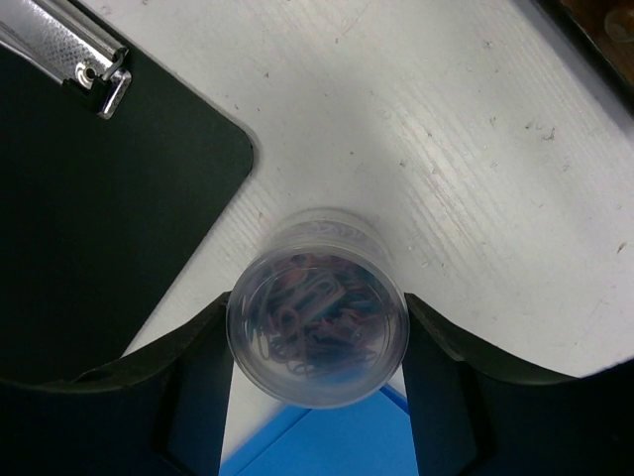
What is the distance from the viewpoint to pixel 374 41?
145mm

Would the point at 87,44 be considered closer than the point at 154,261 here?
Yes

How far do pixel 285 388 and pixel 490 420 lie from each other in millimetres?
79

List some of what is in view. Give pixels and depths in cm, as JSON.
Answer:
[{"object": "white bench", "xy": [446, 149], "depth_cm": 15.5}]

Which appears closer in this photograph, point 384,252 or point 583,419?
point 583,419

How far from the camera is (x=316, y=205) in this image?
0.17 metres

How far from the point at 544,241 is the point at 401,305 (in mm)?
84

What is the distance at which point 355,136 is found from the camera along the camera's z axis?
0.511 feet

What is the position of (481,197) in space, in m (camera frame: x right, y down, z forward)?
(0.066, -0.018, 0.160)

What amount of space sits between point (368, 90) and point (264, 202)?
6.1 centimetres

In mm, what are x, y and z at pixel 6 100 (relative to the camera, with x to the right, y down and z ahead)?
(-129, -57, 157)

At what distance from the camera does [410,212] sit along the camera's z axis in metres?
0.16

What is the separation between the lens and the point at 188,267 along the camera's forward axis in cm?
17.7

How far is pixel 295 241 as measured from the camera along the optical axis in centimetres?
12.6

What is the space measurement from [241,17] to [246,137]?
0.143 feet

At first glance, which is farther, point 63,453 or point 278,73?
point 278,73

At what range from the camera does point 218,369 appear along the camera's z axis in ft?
0.37

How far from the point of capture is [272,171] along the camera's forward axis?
0.16m
